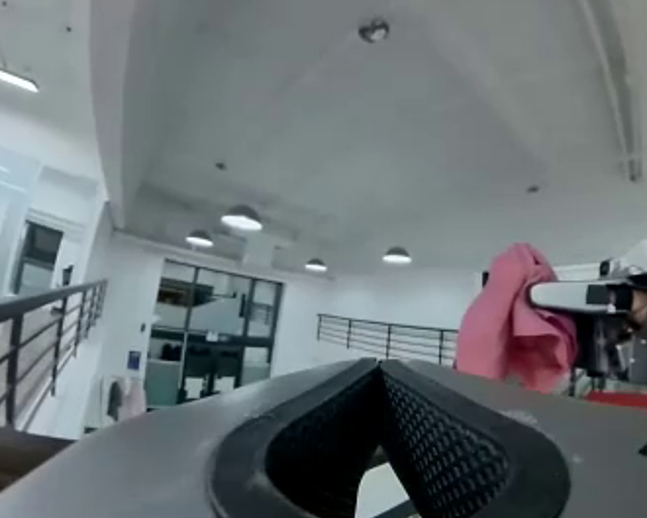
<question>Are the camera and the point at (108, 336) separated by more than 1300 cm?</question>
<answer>No.</answer>
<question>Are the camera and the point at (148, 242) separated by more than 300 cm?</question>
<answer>Yes.</answer>
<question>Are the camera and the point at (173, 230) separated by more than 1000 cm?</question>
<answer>No.</answer>
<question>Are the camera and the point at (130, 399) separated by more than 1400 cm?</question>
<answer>No.</answer>
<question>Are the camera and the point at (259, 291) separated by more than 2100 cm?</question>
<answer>No.</answer>
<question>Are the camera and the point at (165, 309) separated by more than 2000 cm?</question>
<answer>No.</answer>
